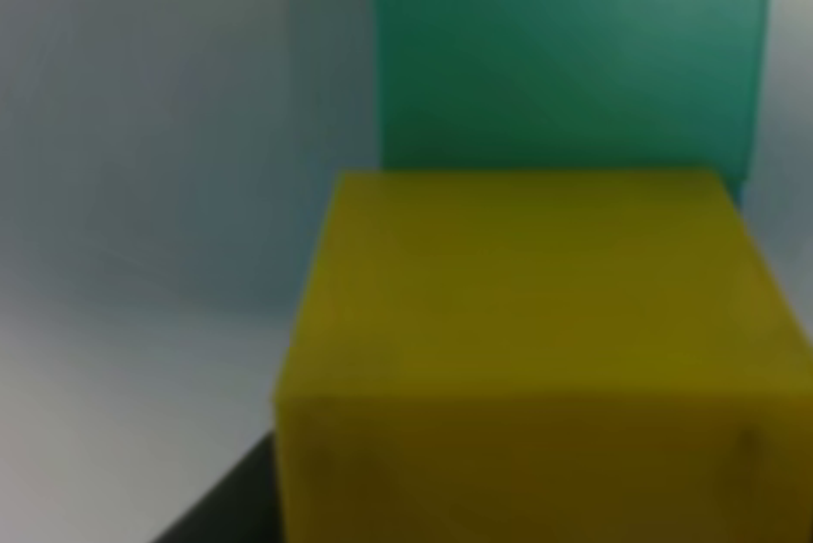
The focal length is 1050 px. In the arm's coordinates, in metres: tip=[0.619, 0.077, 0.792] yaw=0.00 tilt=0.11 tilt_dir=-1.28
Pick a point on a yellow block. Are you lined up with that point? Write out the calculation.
Yellow block: pixel (555, 391)
Going straight down, the gripper lands at: (528, 245)
Gap right in the picture ≈ -0.001 m
Gap up in the picture ≈ 0.029 m, after correcting for the viewing angle (in raw pixels, the point is below the landing spot)
Picture right, in the arm's axes = (cos(yaw), sin(yaw)) = (cos(0.00), sin(0.00)) = (1.000, 0.000)
Picture up, in the arm's axes = (-sin(yaw), cos(yaw)) = (0.000, 1.000)
Move = gap right × picture right + gap up × picture up = -0.001 × (1.000, 0.000) + 0.029 × (0.000, 1.000) = (-0.001, 0.029) m
Goal = tip + move = (0.619, 0.077) + (-0.001, 0.029) = (0.618, 0.106) m
Length of the move = √((-0.001)² + 0.029²) = 0.029 m
Lined up (within 0.02 m)? 0.029 ≥ 0.02, so no
